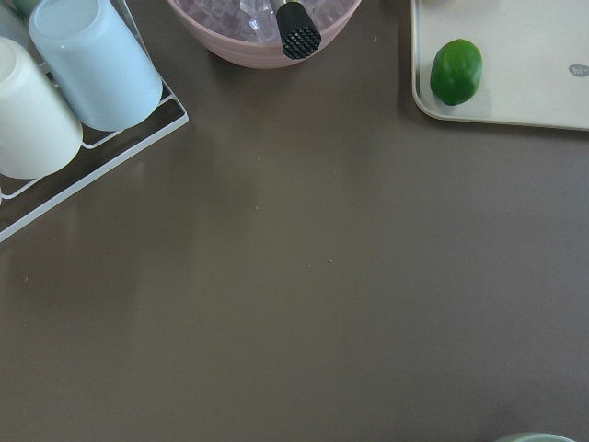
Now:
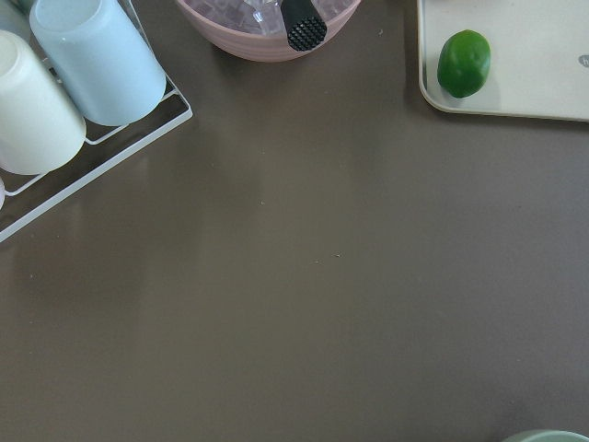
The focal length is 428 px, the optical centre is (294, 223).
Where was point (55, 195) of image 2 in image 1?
[51, 199]
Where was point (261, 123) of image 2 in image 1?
[256, 129]
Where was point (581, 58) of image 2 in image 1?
[571, 67]
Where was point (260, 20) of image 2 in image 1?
[256, 28]
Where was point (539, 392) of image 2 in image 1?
[528, 396]
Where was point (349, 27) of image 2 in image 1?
[343, 34]
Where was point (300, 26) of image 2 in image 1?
[295, 35]
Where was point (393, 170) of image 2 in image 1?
[386, 176]
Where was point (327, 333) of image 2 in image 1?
[319, 337]
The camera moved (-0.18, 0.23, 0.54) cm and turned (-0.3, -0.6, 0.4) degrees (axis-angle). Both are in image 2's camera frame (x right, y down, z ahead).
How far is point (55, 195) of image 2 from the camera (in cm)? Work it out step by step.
In image 1: (51, 199)
Lens distortion: small
Without the rotation = (51, 199) rotated by (0.3, 0.6, -0.4) degrees = (57, 199)
Disparity in y = 199 − 195 = 4 px, too small to triangulate
Depth ≈ 40.0 cm
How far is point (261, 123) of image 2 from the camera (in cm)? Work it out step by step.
In image 1: (256, 129)
Lens distortion: small
Without the rotation = (256, 129) rotated by (0.3, 0.6, -0.4) degrees = (260, 127)
Disparity in y = 127 − 123 = 4 px, too small to triangulate
Depth ≈ 43.7 cm
